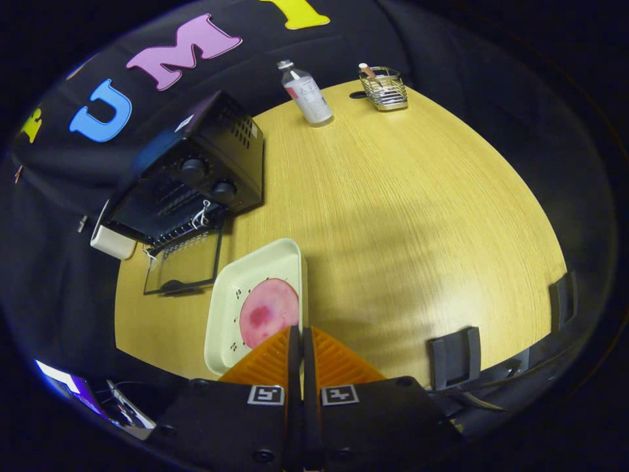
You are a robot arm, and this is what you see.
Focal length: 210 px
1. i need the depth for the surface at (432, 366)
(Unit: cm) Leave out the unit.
14.3
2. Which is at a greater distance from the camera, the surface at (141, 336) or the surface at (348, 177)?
surface at (141, 336)
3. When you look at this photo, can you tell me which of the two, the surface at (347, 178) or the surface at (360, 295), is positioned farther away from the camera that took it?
surface at (347, 178)
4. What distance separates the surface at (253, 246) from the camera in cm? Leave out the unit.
33.3
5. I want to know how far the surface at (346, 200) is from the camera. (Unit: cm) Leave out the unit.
29.0
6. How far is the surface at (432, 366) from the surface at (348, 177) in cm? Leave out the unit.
29.7
